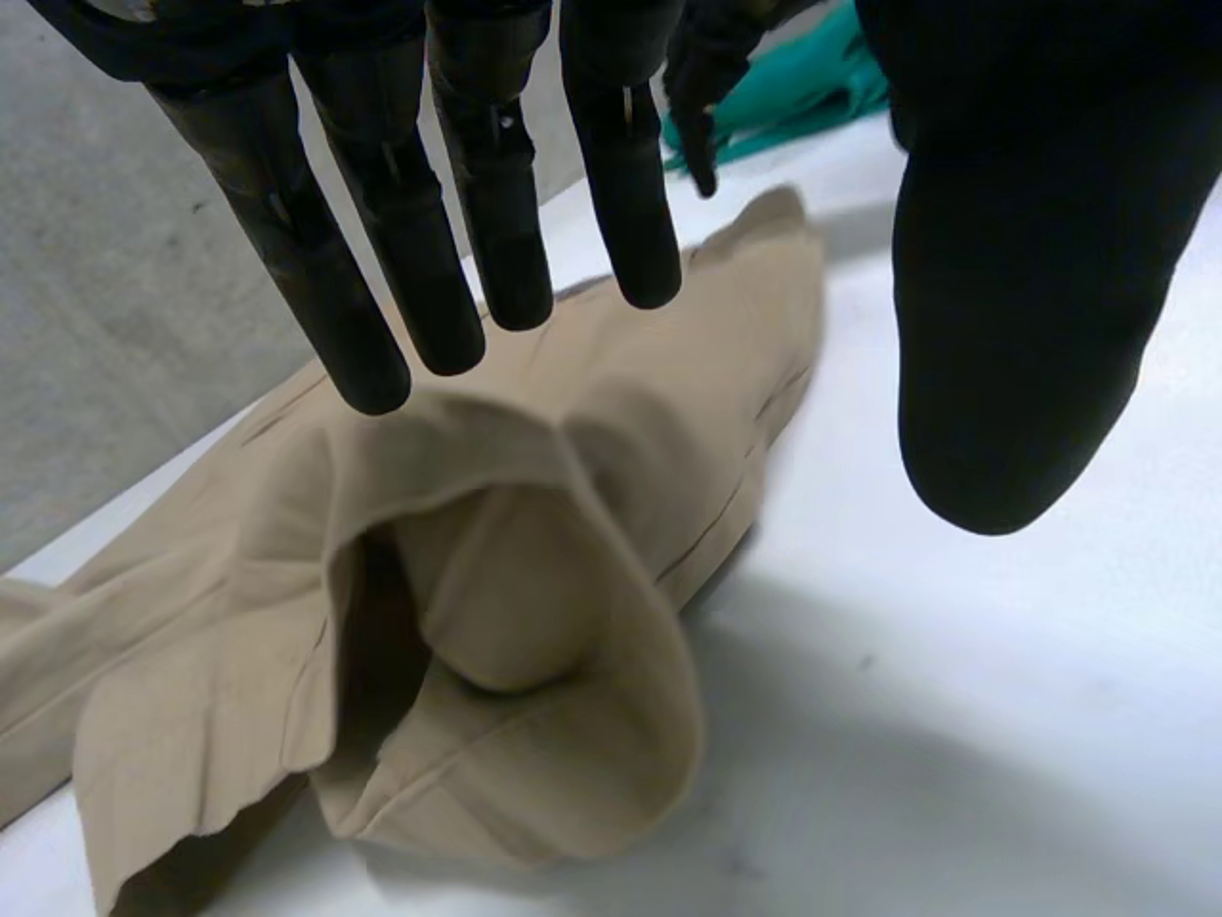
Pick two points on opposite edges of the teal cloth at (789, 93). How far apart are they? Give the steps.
Actual size ≈ 7.3 cm
Opposite edges: (771, 50), (807, 134)
Apparent size = √((807 − 771)² + (134 − 50)²) = 91 px
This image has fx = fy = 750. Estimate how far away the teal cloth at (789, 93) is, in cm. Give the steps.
Depth = focal length × actual size / apparent size = 750 × 7.3 / 91 = 60.2 cm
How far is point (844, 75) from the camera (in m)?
0.547
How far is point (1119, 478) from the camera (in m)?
0.218
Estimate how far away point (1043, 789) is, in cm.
16.1
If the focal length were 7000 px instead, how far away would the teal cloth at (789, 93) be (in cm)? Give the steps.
Depth = focal length × actual size / apparent size = 7000 × 7.3 / 91 = 561.5 cm
